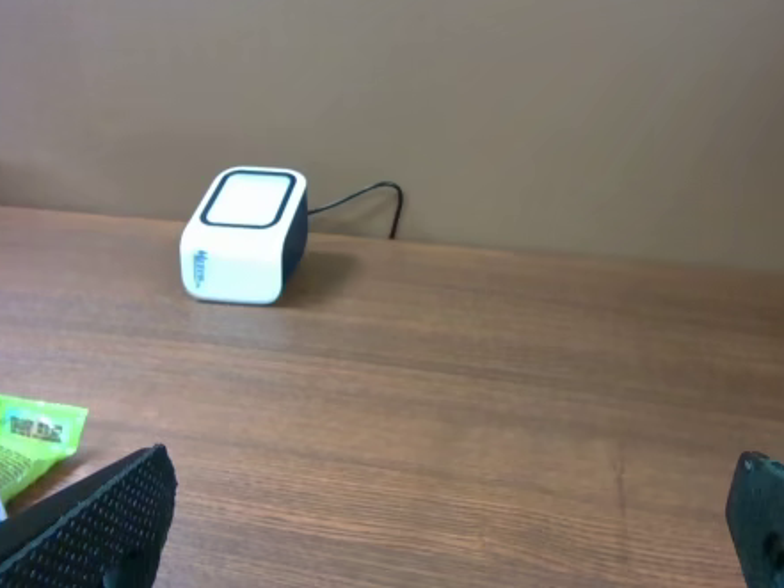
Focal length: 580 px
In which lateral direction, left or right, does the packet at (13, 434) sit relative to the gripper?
left

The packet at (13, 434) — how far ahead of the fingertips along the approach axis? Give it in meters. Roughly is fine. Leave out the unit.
0.18

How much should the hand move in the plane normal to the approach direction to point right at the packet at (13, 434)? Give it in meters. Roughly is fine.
left by 0.25; down by 0.15

